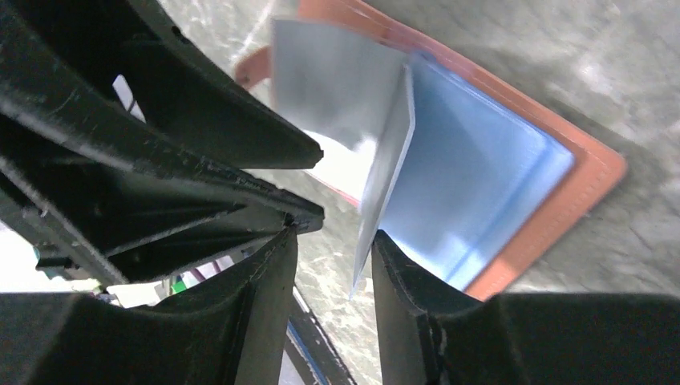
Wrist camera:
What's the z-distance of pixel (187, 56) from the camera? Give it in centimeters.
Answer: 13.4 centimeters
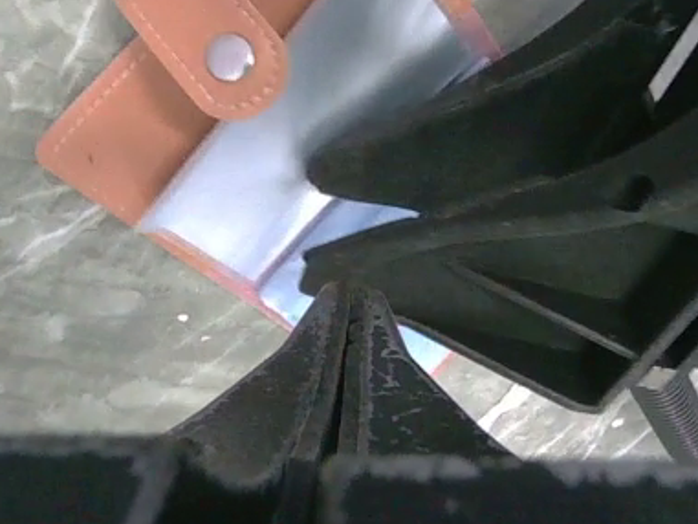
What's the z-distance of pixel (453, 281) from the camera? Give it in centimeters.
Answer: 18.6 centimeters
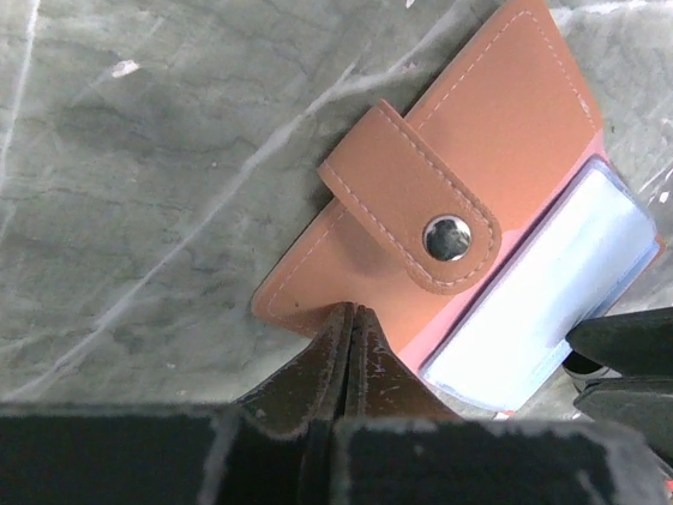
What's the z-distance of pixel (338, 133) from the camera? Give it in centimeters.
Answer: 12.4 centimeters
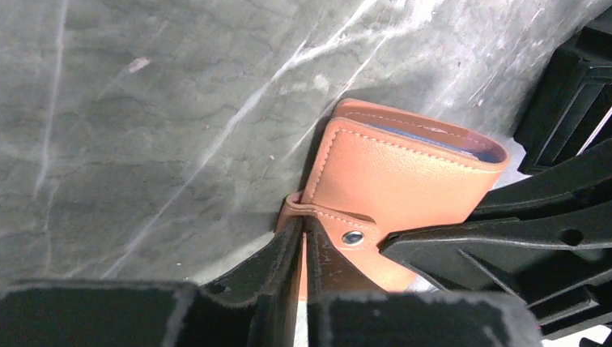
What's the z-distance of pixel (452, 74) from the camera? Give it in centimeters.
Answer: 18.0 centimeters
